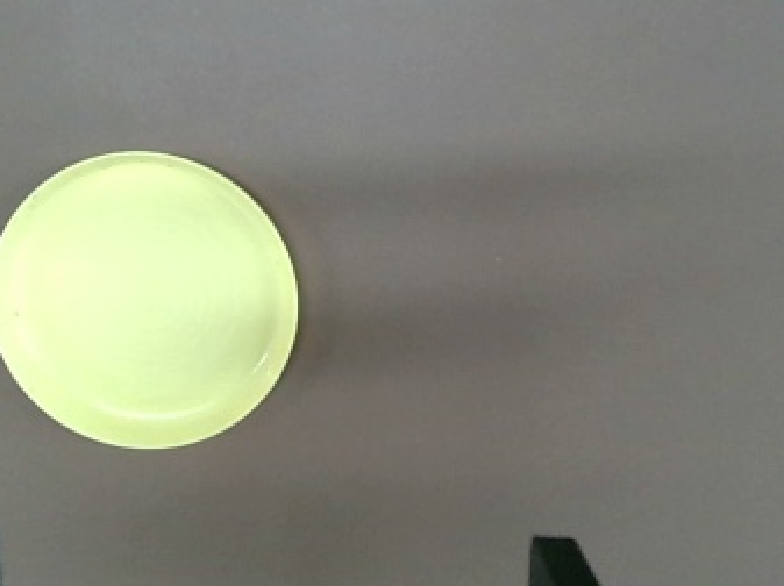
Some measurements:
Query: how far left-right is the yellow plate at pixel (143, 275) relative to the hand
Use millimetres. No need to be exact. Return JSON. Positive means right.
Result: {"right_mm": -100}
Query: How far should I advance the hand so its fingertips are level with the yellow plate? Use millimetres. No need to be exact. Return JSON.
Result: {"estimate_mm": 388}
